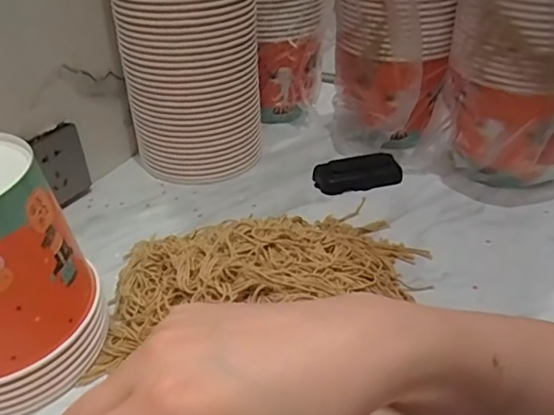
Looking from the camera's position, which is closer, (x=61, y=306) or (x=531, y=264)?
(x=61, y=306)

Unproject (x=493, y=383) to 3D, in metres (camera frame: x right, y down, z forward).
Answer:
(0.109, 0.088, 0.270)

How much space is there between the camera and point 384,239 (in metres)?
0.577

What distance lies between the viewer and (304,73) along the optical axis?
29.92 inches

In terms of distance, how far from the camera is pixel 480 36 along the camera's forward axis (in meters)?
0.565

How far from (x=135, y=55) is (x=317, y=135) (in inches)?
10.83

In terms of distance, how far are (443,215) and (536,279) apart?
121 millimetres

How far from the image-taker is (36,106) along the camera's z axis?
23.05 inches

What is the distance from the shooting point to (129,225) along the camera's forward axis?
2.023ft

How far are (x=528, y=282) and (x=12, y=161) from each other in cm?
47.0

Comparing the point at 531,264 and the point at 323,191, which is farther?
the point at 323,191

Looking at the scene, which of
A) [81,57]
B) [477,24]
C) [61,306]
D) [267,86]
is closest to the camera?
[61,306]

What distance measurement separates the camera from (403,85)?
652 millimetres

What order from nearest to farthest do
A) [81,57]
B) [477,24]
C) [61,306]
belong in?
[61,306], [477,24], [81,57]

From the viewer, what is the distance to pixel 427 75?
658 millimetres

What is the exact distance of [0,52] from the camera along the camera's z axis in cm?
53.4

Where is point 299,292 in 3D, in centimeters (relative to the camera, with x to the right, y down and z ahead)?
(1.7, 6.7, 42.1)

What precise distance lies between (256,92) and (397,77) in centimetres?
17.4

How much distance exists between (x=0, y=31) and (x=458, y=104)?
48.6cm

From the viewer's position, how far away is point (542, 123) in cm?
55.1

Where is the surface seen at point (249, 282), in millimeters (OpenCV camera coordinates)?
(-22, 58, 420)

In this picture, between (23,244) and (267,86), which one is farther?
(267,86)

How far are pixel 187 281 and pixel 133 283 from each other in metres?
0.069
